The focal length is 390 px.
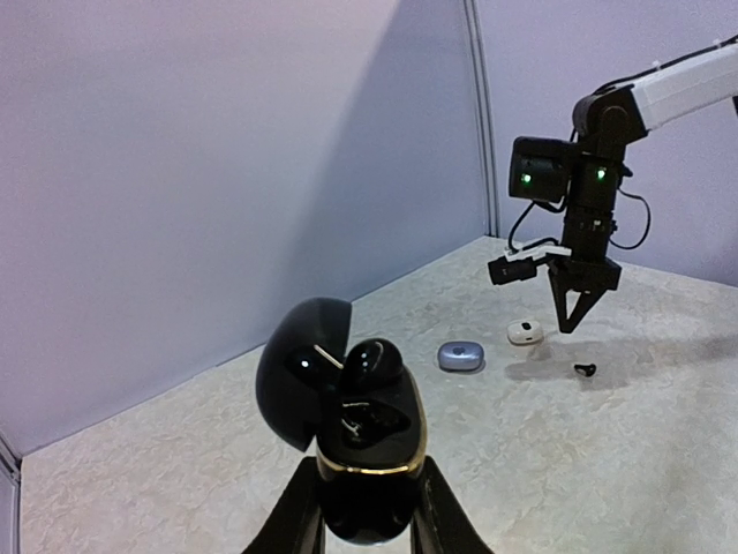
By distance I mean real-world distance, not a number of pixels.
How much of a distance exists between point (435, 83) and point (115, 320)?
31.29 inches

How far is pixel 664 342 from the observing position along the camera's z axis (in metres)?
0.455

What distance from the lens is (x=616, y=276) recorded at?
14.27 inches

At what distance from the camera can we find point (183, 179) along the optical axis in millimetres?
528

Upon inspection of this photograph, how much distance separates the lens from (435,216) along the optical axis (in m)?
0.894

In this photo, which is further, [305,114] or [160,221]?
[305,114]

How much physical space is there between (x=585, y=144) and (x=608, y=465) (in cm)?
33.0

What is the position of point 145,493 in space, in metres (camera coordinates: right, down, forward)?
(-0.254, 0.255, 0.354)

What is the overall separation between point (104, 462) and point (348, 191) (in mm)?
607

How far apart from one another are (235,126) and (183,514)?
0.536 m

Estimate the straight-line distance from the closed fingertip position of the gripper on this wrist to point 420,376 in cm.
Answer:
43.3

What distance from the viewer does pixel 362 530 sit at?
68 millimetres

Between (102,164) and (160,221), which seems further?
(160,221)

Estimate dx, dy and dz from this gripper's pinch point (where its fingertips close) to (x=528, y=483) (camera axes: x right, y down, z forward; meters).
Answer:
(0.157, 0.151, 0.227)

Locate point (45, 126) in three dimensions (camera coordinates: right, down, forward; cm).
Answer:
(-43.1, -19.6, 37.9)

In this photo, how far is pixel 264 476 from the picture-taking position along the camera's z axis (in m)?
0.380

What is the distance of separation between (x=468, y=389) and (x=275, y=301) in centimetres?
36.4

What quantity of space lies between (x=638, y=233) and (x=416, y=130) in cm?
54.7

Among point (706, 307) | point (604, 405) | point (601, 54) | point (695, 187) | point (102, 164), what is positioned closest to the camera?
point (604, 405)

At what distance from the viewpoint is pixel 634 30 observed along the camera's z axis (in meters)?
0.564

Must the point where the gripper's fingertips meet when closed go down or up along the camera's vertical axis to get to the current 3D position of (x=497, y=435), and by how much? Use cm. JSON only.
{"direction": "down", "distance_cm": 12.6}

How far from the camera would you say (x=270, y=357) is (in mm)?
79

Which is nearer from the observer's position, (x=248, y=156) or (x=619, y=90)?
(x=619, y=90)

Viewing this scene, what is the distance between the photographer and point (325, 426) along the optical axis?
2.88 inches

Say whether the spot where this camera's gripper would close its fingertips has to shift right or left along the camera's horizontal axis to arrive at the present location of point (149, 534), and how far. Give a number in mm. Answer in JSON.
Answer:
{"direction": "left", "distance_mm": 224}

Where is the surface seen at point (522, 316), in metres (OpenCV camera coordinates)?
(0.257, 0.073, 0.604)

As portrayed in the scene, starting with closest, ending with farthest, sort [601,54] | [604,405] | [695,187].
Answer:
[604,405] → [695,187] → [601,54]
